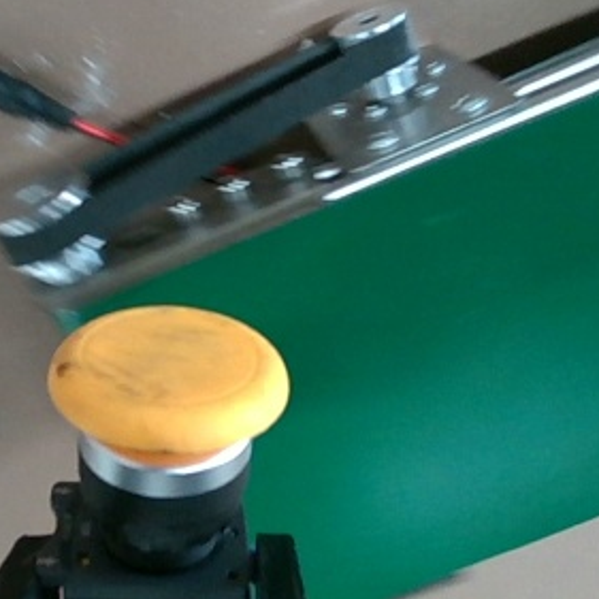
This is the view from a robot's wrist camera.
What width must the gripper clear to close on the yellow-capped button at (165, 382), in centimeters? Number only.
3.8
